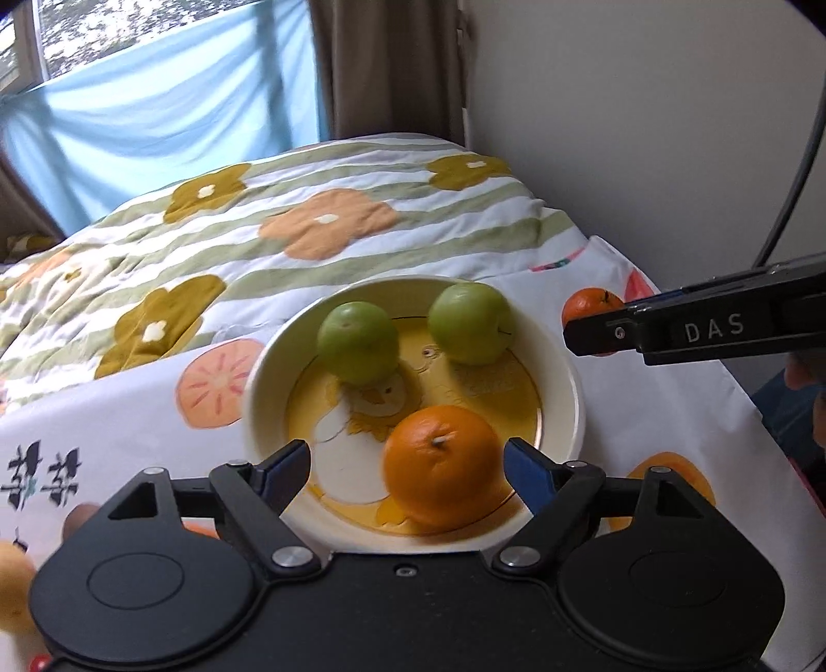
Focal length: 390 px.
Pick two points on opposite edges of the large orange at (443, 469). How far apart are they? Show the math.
Real size ≈ 6.1 cm
Edge pixels: (437, 405), (450, 529)
Apparent size = sqrt((450 - 437)^2 + (529 - 405)^2) = 125 px
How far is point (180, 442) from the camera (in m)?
0.236
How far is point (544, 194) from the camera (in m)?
1.015
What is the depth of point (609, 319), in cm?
13.8
